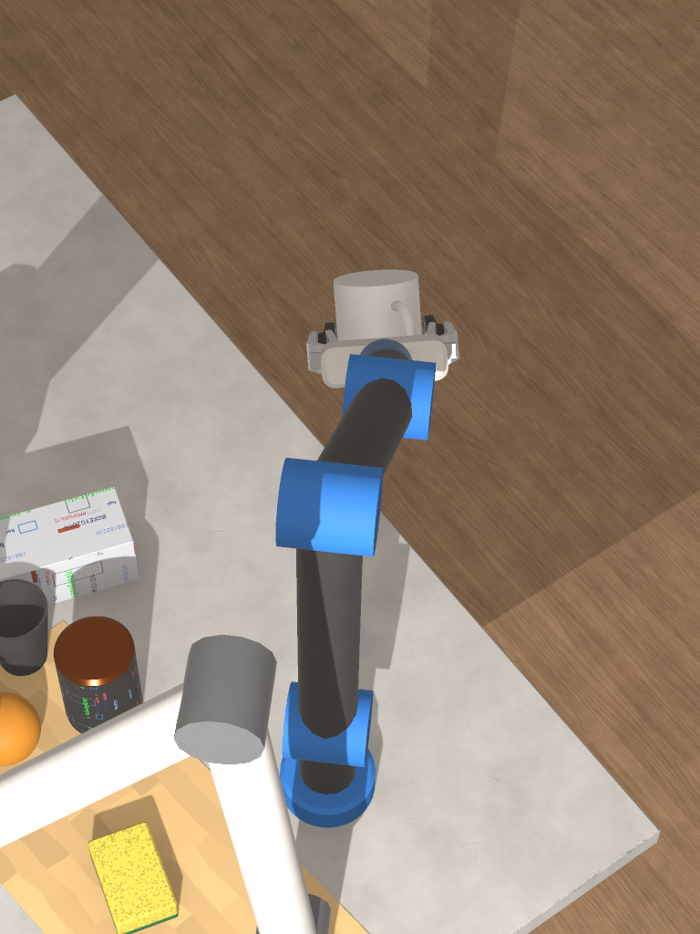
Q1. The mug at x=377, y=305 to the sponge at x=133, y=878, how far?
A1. 59 centimeters

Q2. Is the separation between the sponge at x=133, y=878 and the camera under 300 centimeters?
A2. Yes

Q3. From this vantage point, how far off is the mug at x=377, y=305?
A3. 191 centimeters

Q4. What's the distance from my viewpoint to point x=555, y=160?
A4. 332 centimeters

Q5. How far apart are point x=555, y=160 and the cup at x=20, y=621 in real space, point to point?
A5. 170 centimeters

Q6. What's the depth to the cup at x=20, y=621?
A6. 191 centimeters

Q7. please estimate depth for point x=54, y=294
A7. 218 centimeters

